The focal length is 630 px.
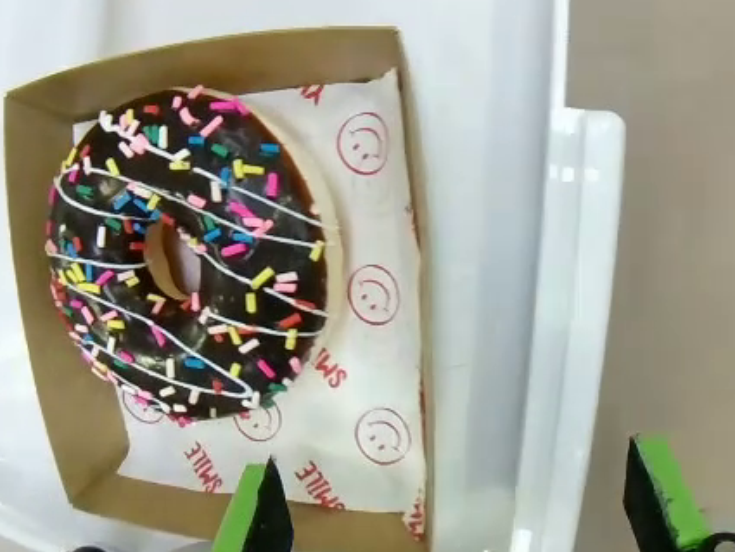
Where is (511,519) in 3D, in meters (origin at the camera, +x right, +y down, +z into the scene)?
(0.044, 0.077, 0.183)

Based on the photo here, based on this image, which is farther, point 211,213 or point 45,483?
point 45,483

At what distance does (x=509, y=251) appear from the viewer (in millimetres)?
170

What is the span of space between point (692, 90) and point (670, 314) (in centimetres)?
6.7

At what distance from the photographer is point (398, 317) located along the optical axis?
7.21 inches

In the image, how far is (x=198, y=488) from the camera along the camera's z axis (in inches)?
8.08

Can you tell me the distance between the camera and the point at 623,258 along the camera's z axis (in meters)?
0.173

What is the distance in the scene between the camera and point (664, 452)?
0.119 m

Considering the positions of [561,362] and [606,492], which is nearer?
[561,362]

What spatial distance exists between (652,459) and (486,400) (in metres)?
0.067

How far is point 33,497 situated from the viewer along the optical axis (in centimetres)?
23.3

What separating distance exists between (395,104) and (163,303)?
8.5 centimetres

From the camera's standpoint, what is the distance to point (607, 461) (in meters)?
0.186

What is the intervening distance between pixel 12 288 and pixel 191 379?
11.2cm

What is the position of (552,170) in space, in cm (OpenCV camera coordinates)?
(4.6, -2.7, 15.0)

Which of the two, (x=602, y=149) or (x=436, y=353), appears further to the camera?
(x=436, y=353)

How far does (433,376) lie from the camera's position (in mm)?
167
